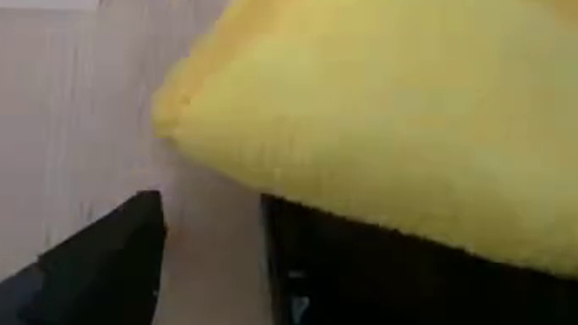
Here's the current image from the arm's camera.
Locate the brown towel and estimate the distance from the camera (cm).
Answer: no brown towel in this image
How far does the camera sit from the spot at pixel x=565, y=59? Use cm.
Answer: 8.6 cm
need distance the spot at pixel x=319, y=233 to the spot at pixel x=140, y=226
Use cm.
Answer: 4.1 cm
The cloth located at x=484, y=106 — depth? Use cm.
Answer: 8.0 cm
